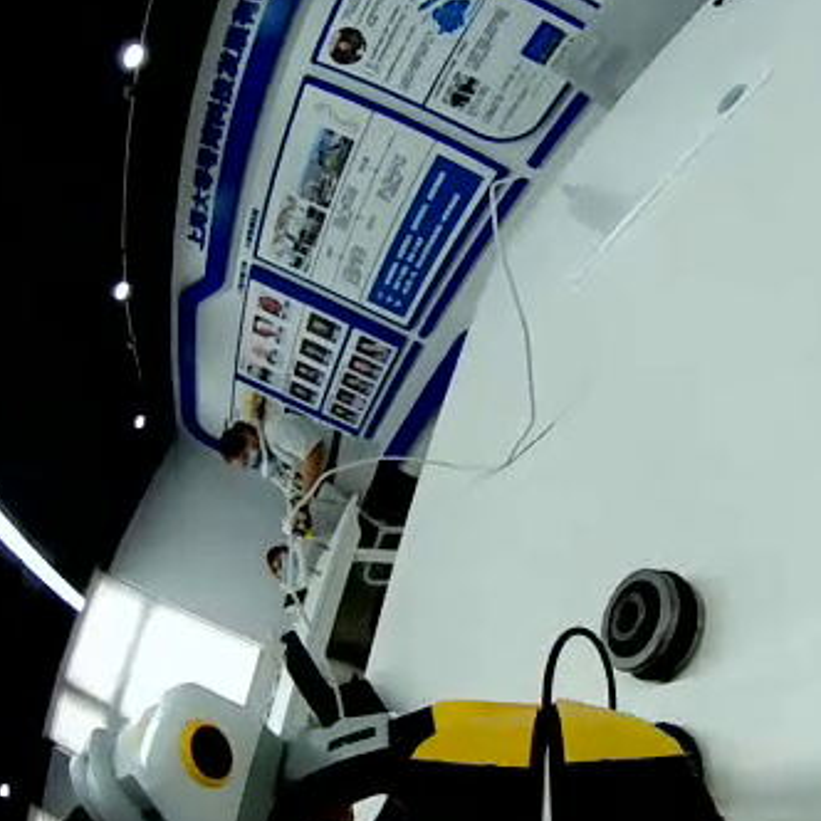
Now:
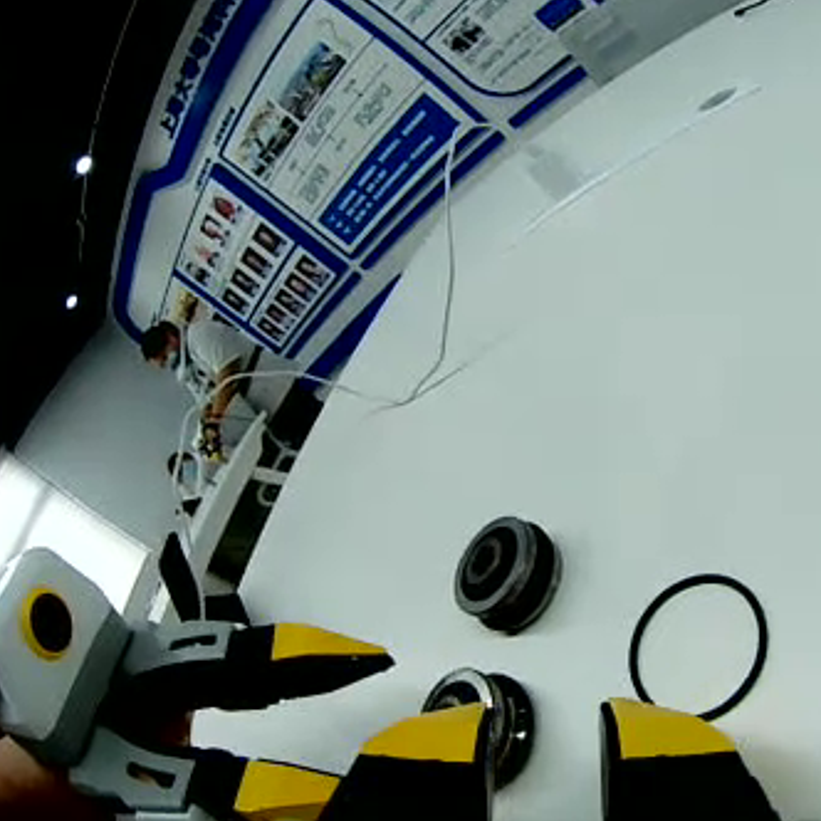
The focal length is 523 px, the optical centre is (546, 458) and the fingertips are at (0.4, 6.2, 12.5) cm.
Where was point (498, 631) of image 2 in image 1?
[652, 681]
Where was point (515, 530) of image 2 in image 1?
[653, 582]
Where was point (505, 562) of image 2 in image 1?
[651, 615]
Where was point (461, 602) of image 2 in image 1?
[611, 660]
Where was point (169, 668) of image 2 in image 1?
[331, 768]
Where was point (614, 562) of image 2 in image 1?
[751, 595]
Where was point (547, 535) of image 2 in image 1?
[685, 579]
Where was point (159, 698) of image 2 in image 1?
[322, 803]
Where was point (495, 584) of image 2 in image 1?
[645, 638]
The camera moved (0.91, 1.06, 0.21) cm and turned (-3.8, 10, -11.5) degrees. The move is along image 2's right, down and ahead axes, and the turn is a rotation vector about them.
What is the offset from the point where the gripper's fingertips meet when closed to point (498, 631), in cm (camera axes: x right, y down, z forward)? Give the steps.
In image 1: (652, 681)
Lens distortion: too large to triangulate
Depth by eye ≈ 19.8 cm
Right of the camera ≈ -1.9 cm
Down from the camera ≈ 6.9 cm
From the fingertips = (right, down, depth) − fingertips = (-1.9, 6.9, 19.8) − (0.4, 6.2, 12.5) = (-2.3, 0.7, 7.3) cm
Would closing now pinch that exact spot? no
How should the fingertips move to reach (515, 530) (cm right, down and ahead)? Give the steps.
In image 1: (653, 582)
Lens distortion: too large to triangulate
Depth by eye ≈ 19.4 cm
Right of the camera = (x − centre x) × depth ÷ focal length = (515 − 546) × 19.4 ÷ 523 = -1.1 cm
Down from the camera = (y − centre y) × depth ÷ focal length = (530 − 458) × 19.4 ÷ 523 = 2.7 cm
From the fingertips = (right, down, depth) − fingertips = (-1.1, 2.7, 19.4) − (0.4, 6.2, 12.5) = (-1.5, -3.5, 6.9) cm
Would closing now pinch that exact spot? no
